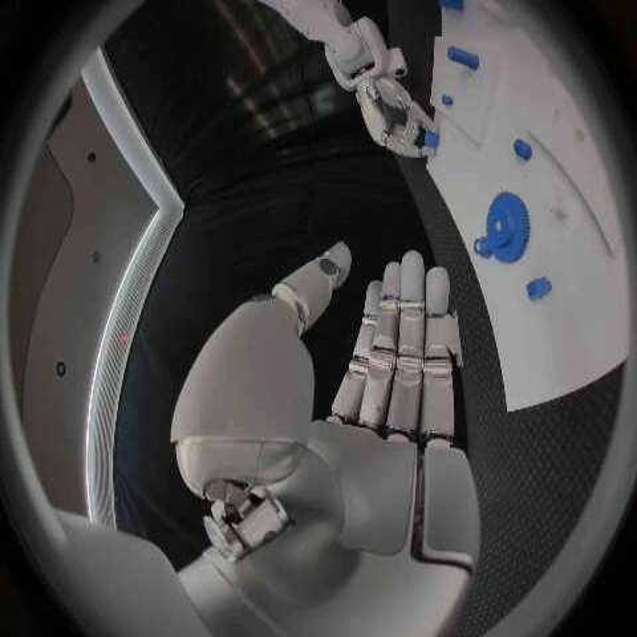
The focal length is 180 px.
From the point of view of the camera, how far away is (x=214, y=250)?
0.974 meters

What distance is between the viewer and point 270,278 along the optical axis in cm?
80.0

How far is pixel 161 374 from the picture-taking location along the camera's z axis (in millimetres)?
670

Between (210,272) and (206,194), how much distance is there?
88.4cm

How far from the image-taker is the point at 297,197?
1.025 m

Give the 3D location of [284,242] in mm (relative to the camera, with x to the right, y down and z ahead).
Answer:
(-185, -310, 879)

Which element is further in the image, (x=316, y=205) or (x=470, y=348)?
(x=316, y=205)

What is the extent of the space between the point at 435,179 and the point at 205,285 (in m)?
1.035

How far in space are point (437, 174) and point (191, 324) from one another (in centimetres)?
103.2

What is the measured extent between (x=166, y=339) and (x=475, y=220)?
1194 mm

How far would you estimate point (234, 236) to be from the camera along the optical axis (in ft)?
3.242

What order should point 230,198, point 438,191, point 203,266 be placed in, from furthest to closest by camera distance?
1. point 230,198
2. point 203,266
3. point 438,191

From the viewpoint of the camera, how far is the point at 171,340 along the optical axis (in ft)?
2.448

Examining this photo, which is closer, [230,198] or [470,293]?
[470,293]

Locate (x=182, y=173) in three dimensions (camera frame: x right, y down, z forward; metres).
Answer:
(-1.132, -0.951, 1.041)

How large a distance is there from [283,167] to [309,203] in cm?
56.8

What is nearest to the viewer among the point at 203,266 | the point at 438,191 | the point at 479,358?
the point at 479,358

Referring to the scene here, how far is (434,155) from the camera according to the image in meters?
0.267

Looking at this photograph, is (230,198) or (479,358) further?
(230,198)

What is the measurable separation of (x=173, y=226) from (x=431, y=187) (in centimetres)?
174.4

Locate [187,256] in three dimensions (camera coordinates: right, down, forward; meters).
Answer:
(-0.901, -0.336, 1.008)

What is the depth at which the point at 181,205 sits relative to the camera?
118.8 cm

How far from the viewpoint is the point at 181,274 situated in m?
0.946
